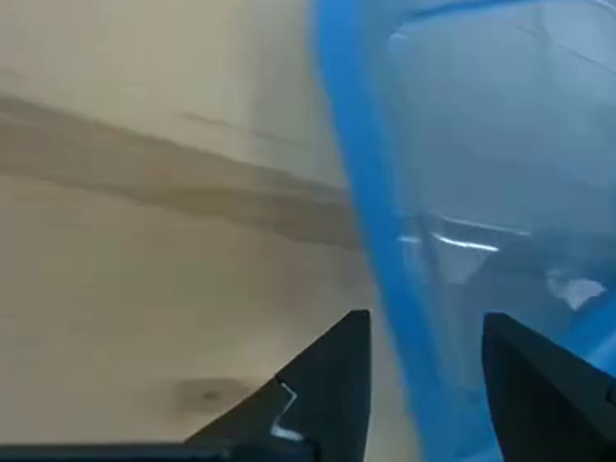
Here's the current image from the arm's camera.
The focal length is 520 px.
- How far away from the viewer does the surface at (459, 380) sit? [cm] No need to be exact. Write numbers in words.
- Fifteen centimetres.
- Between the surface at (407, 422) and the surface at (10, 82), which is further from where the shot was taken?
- The surface at (407, 422).
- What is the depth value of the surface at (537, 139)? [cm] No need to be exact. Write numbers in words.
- Sixteen centimetres.
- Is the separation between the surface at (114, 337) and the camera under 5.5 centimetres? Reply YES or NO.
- NO.
